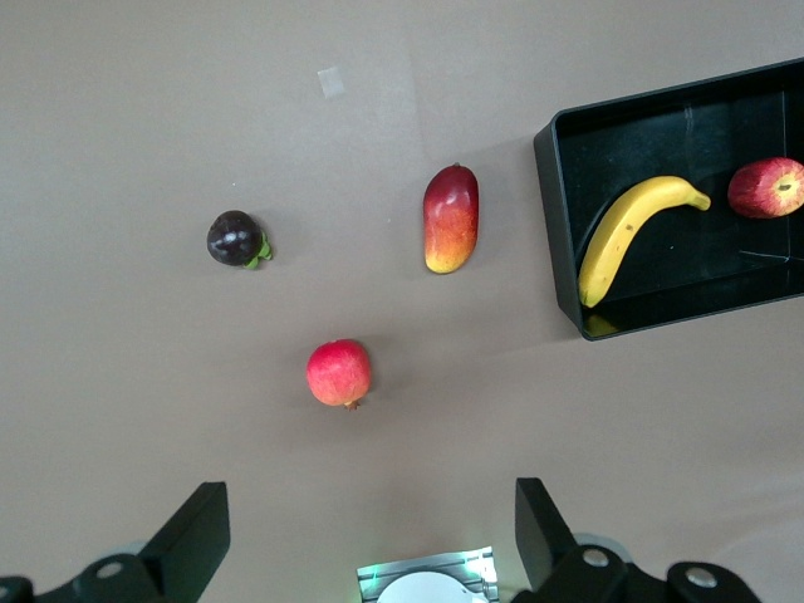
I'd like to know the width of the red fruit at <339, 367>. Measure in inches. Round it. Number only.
3
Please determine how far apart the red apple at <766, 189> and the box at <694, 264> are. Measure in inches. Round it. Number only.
4
